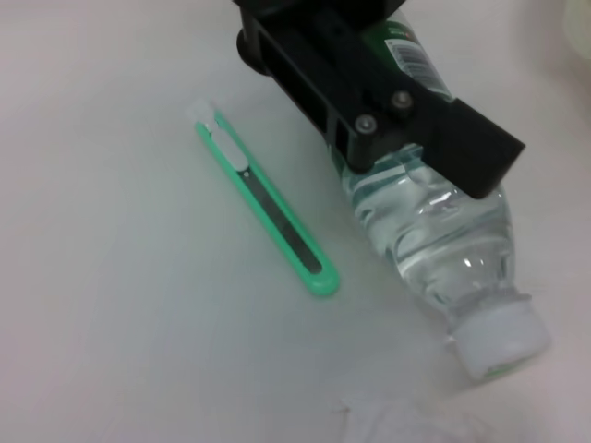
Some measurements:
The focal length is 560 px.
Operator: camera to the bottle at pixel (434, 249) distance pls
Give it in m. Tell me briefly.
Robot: The camera is separated from the bottle at pixel (434, 249) by 0.211m.
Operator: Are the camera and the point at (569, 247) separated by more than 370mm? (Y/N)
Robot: N.
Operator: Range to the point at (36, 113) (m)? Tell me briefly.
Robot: The camera is separated from the point at (36, 113) by 0.331m.
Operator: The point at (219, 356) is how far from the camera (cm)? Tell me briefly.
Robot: The point at (219, 356) is at a depth of 24.8cm.
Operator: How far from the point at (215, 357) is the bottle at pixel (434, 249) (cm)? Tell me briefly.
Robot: Straight-line distance, the bottle at pixel (434, 249) to the point at (215, 357): 10.8cm.
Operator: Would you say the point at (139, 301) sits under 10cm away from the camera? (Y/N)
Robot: N.
